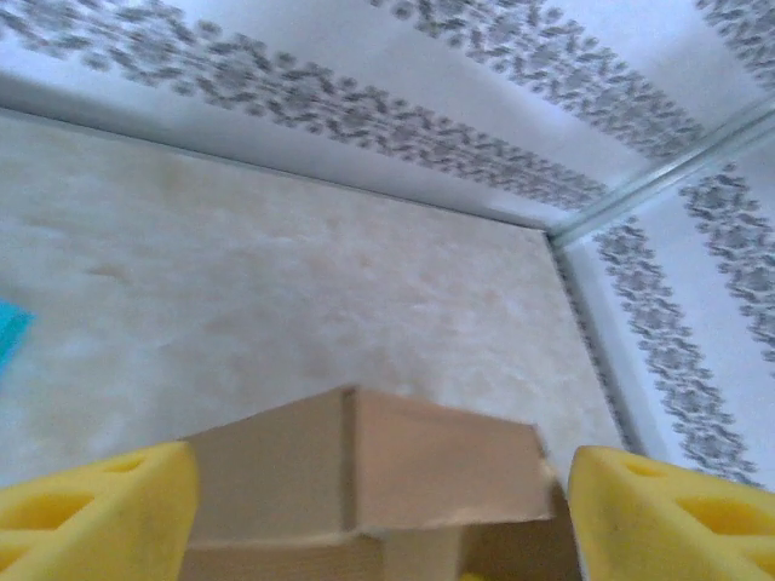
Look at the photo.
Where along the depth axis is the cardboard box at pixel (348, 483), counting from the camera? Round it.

16 cm

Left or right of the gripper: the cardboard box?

left

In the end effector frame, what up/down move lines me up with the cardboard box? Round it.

6 cm down

